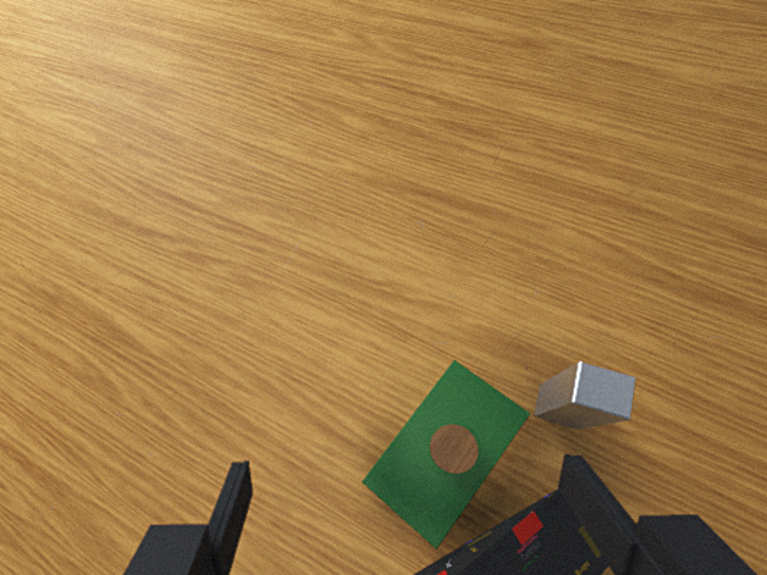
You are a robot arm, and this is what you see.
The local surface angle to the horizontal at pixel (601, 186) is 0°.
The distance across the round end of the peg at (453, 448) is 30 mm.
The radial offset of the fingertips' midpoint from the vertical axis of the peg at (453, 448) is 33 mm.
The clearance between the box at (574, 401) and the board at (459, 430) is 4 mm.
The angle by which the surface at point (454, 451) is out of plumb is 90°.
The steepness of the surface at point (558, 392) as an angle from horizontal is 90°.
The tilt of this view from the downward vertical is 24°.
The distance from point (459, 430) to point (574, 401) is 78 mm.
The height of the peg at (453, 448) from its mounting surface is 7 mm.
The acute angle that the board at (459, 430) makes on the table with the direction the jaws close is 49°.
